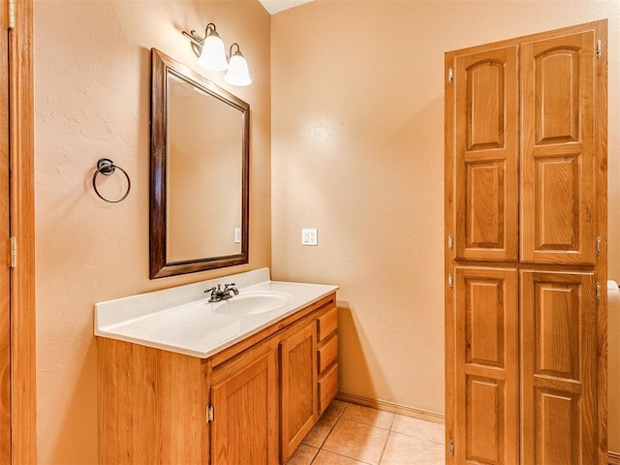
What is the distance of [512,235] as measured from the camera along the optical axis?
4.52ft

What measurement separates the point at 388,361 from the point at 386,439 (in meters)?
0.43

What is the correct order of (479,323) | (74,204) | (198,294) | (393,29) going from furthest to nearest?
(393,29) → (198,294) → (479,323) → (74,204)

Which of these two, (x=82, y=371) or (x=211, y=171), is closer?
(x=82, y=371)

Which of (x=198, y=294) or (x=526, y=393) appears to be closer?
(x=526, y=393)

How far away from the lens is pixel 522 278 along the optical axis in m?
1.37

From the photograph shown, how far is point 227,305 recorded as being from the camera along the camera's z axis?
1.72 meters

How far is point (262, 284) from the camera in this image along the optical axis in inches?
87.6

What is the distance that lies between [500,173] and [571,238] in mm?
376

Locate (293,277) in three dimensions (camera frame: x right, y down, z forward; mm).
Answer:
(-124, 330, 2342)

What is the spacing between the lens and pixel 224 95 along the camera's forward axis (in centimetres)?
190

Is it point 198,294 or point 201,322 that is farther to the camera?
point 198,294

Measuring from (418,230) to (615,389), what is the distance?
4.02 ft

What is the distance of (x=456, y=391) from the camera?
4.86 feet

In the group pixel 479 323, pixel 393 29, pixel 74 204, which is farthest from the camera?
pixel 393 29

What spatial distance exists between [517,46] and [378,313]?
1.58 meters

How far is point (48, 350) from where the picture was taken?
112 cm

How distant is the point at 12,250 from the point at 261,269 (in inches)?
54.6

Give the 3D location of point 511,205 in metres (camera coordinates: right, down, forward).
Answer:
(0.87, -0.11, 1.38)

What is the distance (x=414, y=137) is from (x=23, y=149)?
1.87m

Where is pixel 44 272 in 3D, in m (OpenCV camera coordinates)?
(-0.93, 0.14, 1.11)

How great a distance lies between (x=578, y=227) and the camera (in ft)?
4.22

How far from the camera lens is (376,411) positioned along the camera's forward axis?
2090 mm
